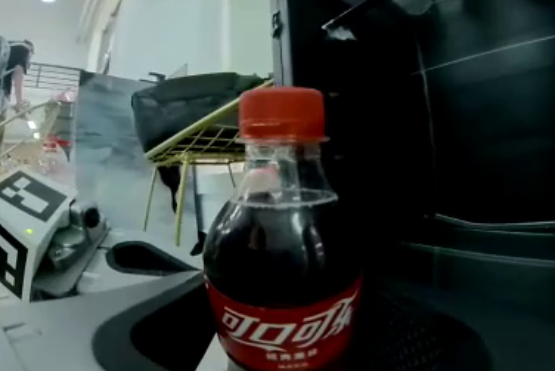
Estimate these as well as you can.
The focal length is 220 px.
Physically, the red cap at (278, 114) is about 28mm in length.
